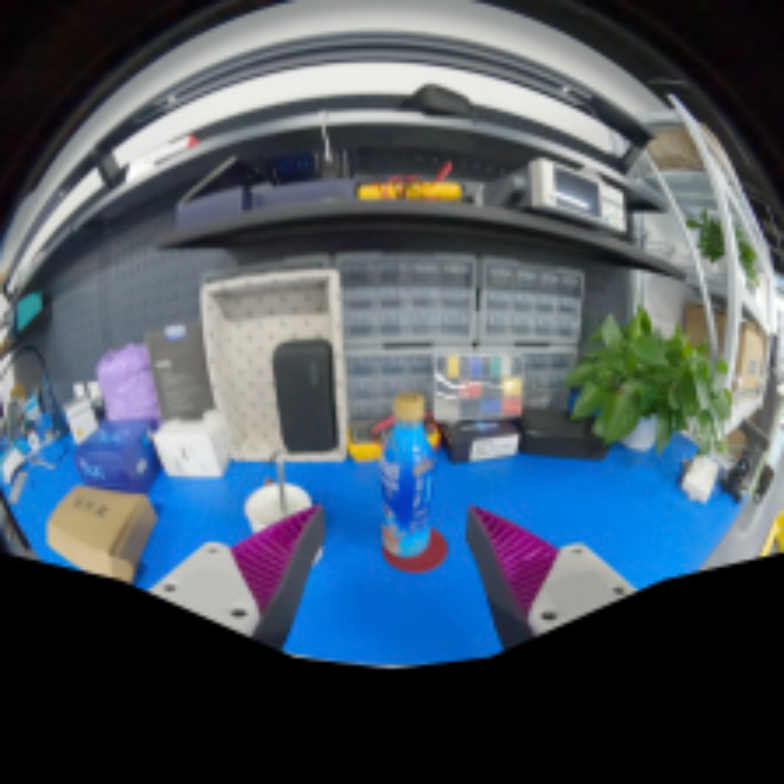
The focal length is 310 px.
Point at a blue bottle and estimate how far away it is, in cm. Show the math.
Location: (407, 463)
Edge pixels: (383, 474), (432, 474)
Span in the image = 432 - 383 = 49 px
Actual span ≈ 5.2 cm
Depth = focal length * actual span / span in the image = 310 * 5.2 / 49 = 32.9 cm
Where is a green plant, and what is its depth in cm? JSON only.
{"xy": [635, 372], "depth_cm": 50.1}
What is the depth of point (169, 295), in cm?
65.3
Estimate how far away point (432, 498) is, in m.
0.477
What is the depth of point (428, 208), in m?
0.393
